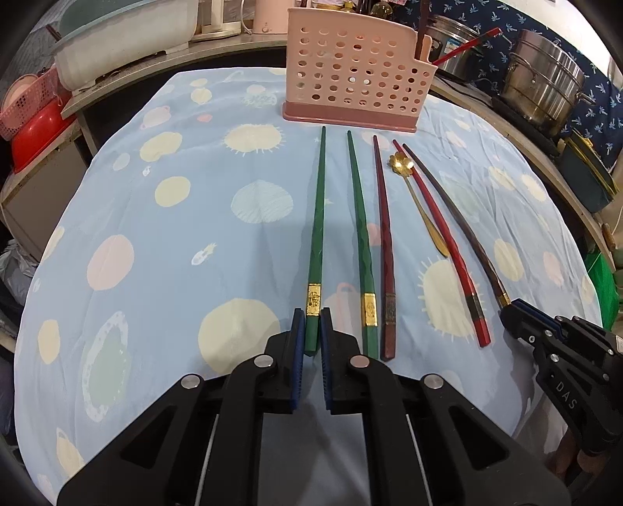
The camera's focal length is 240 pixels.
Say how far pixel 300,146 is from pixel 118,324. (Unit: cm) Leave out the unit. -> 22.1
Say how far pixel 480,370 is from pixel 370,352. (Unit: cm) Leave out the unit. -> 8.6
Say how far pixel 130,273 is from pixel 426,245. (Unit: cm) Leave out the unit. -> 21.9
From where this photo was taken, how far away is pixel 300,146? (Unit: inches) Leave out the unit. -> 8.9
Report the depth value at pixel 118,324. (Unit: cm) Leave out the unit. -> 10.8
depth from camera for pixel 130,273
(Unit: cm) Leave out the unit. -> 12.9
